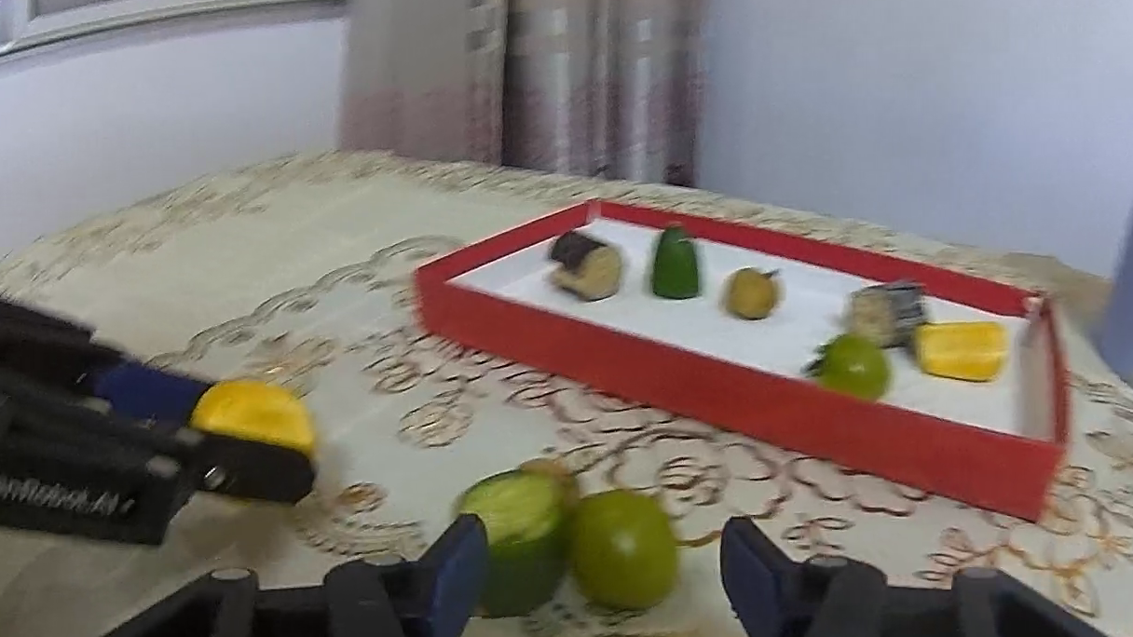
In reality, the green round fruit @ [625, 553] is 1.2 inches wide.
The distance between the lens and the green round fruit @ [625, 553] is 7.5 inches.
